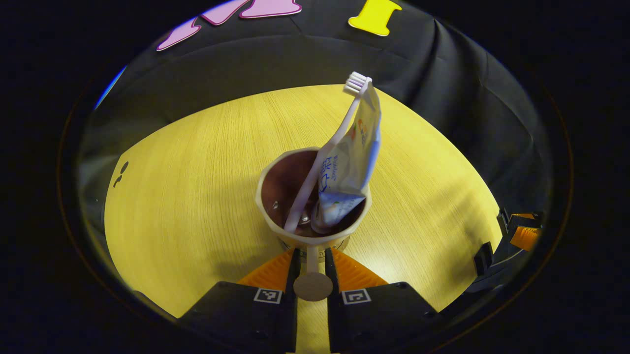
<question>Please tell me the depth of the yellow wood-grain worktop at <187, 206> as seen from the camera. (Unit: cm)</question>
<answer>18.4 cm or so.</answer>
<question>Find the real distance, not the image one, between the yellow wood-grain worktop at <187, 206> and the surface at <216, 260>. (Unit: cm)</question>
<answer>I get 10.8 cm.</answer>
<question>how far is it the surface at <240, 148> to the surface at <205, 223>
(Unit: cm)</question>
<answer>Roughly 16.0 cm in a straight line.</answer>
